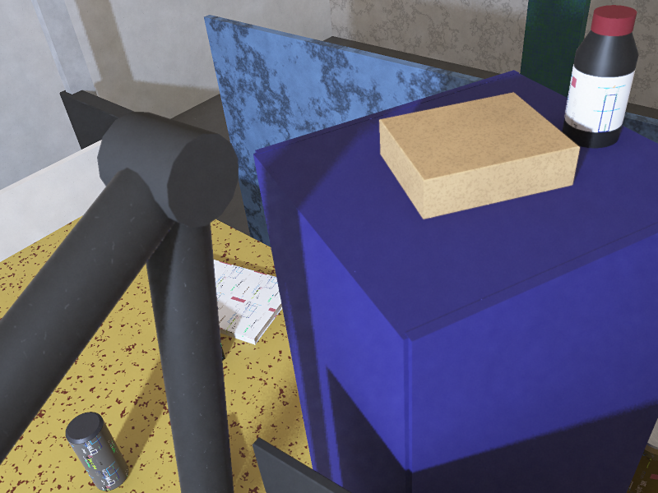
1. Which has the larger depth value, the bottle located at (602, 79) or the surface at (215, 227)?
The surface at (215, 227).
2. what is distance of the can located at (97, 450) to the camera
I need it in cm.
87.2 cm.
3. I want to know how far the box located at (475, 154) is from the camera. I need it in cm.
45.2 cm.
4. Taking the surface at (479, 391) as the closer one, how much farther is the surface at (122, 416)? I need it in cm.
61.3 cm.
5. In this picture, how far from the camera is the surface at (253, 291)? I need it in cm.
123.4 cm.
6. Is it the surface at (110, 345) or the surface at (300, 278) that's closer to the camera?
The surface at (300, 278).
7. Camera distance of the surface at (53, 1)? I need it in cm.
244.2 cm.
